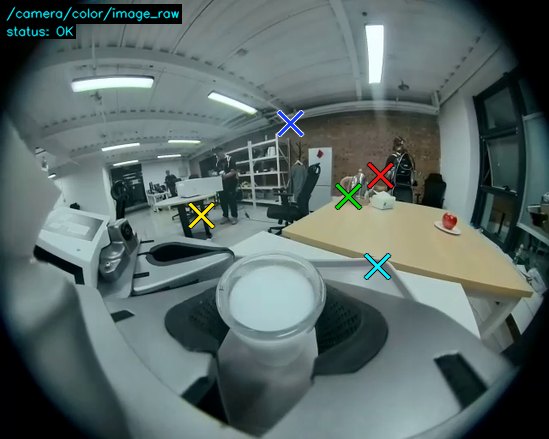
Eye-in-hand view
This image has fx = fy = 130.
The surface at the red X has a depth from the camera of two hundred forty-five centimetres.
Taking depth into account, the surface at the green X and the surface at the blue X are three hundred forty-nine centimetres apart.
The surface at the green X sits eighty-six centimetres from the camera.
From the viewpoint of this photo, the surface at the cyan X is twenty-two centimetres away.
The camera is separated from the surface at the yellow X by three hundred twenty-five centimetres.
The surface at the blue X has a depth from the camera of three hundred twenty-six centimetres.
